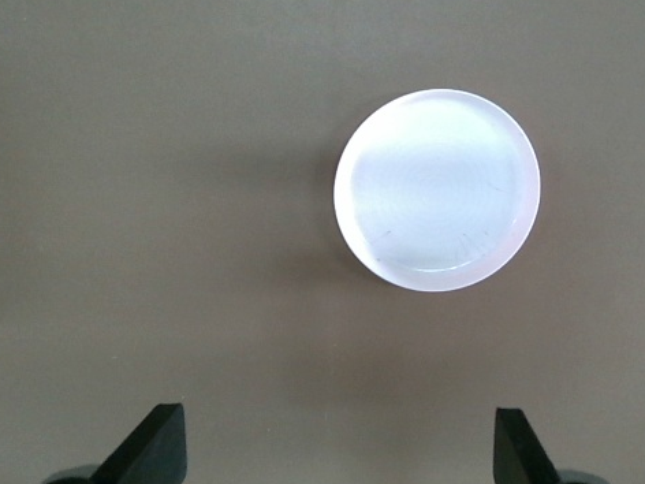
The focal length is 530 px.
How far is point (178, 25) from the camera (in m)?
0.44
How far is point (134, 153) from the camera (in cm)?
46.4
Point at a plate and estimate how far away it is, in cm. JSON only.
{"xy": [437, 174], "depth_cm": 47.5}
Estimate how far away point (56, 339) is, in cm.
51.2
